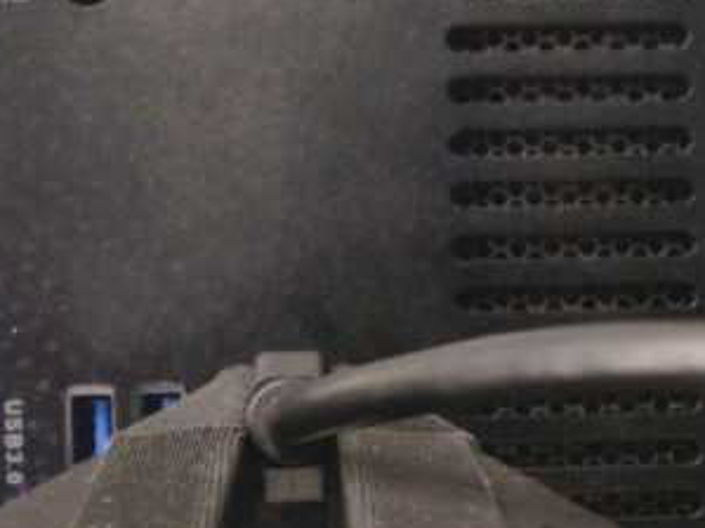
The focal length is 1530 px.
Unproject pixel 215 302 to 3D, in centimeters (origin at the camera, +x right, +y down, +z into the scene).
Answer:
(-1.6, 0.4, 17.5)

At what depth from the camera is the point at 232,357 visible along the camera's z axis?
175mm

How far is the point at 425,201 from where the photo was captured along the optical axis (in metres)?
0.178

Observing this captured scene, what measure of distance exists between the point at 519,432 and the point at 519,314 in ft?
0.045

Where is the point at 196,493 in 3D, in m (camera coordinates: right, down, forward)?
(-0.012, 0.018, 0.118)

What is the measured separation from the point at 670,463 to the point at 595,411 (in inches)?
0.41

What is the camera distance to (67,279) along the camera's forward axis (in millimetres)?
174

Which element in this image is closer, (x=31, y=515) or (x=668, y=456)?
(x=31, y=515)

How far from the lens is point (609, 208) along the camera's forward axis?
0.179 m

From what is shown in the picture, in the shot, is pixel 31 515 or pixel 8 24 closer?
pixel 31 515

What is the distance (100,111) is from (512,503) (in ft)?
0.264

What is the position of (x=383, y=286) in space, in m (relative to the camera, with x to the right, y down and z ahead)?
(0.004, 0.003, 0.177)

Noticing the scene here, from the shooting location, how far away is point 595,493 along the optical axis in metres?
0.177

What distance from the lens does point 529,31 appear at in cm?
18.1

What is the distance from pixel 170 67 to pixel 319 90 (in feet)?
0.056

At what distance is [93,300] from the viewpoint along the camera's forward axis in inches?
6.84

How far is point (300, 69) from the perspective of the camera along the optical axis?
0.177m

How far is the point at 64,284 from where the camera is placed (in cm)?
17.4

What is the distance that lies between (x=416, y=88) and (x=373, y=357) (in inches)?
1.23

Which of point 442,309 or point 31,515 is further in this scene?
point 442,309
